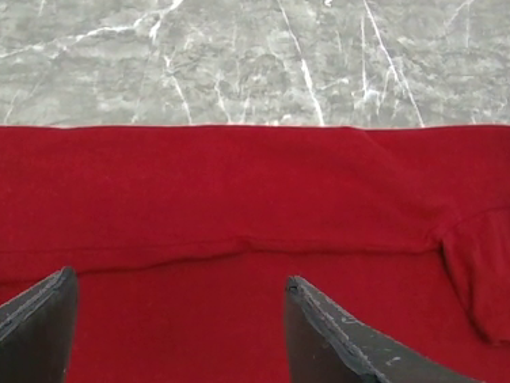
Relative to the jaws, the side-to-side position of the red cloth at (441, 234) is 8 inches to the right.
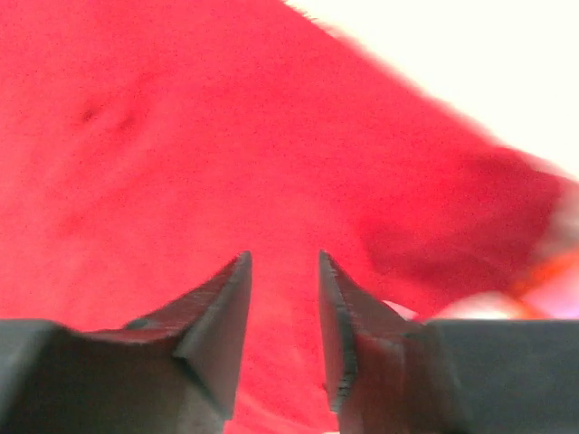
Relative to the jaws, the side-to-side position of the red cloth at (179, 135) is 3 inches to the left.
